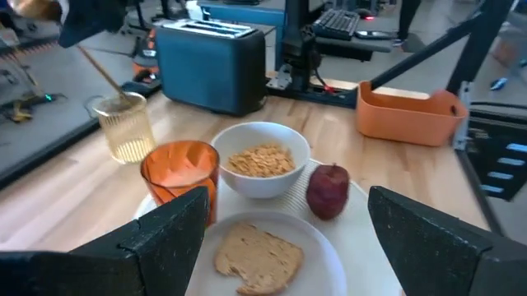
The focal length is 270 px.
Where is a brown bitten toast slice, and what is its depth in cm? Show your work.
Location: (257, 256)
Endpoints: (220, 246), (291, 281)
Span in the image = √((291 − 220)² + (281 − 246)²) = 79 px
Real span ≈ 9.5 cm
Distance = focal length × real span ÷ span in the image = 270 × 9.5 ÷ 79 = 32.5 cm
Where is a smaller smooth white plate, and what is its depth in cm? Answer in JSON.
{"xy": [321, 275], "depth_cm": 31.0}
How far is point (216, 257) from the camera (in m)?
0.32
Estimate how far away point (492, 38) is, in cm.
51.7
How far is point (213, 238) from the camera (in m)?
0.34
